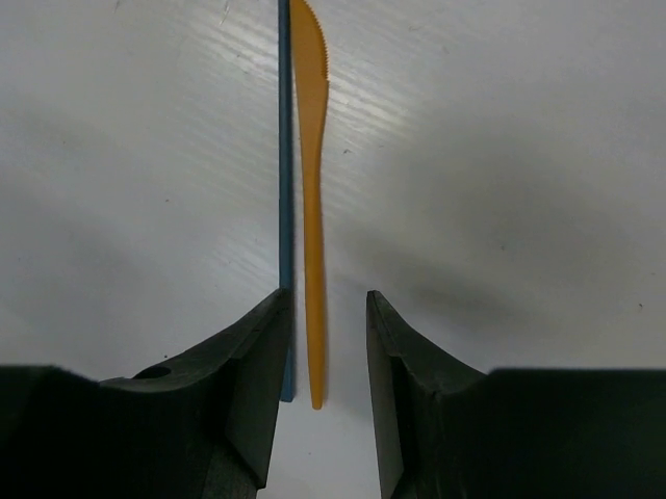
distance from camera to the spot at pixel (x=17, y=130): 19.7 centimetres
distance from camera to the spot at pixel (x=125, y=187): 19.5 centimetres
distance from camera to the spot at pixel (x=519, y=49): 15.5 centimetres
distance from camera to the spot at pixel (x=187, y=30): 17.3 centimetres
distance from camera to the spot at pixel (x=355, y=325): 19.3 centimetres
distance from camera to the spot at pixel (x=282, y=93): 17.2 centimetres
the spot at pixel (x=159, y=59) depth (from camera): 17.8 centimetres
